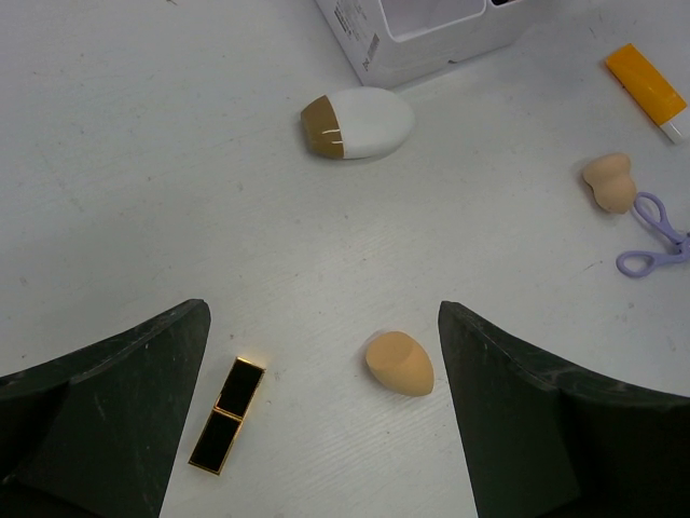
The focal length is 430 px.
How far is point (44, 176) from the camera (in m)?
0.313
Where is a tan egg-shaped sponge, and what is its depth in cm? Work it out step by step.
Pixel: (399, 362)
Edges: (376, 339), (429, 392)
Apparent span = √((429 − 376)² + (392 − 339)²) = 75 px
Actual span ≈ 5.5 cm
Depth = focal length × actual span ÷ apparent span = 430 × 5.5 ÷ 75 = 31.5 cm
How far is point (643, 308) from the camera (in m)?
0.392
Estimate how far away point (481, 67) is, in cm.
41.4
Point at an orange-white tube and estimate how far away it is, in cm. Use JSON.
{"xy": [648, 86], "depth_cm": 43.1}
